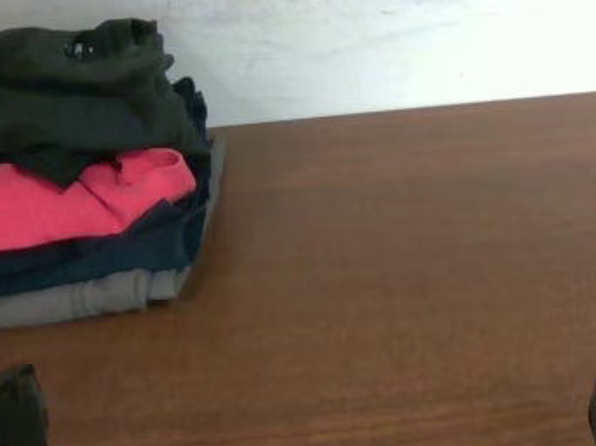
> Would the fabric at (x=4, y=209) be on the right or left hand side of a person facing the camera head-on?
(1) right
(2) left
(1)
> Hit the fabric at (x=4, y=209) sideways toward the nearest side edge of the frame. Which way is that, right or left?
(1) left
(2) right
(1)
